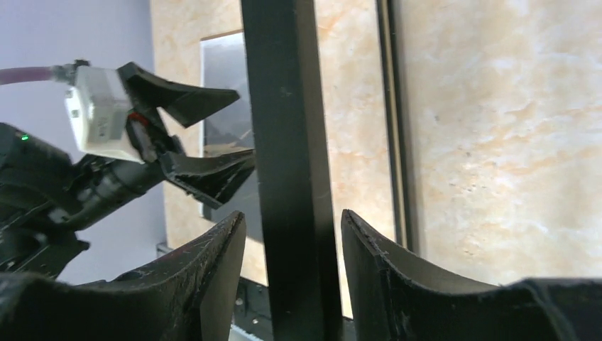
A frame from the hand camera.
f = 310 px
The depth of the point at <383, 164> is 42.3 centimeters.
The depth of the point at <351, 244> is 11.7 centimeters.
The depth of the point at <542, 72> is 30.4 centimeters.
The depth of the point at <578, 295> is 3.2 centimeters.
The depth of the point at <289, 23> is 10.3 centimeters.
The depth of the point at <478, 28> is 33.6 centimeters.
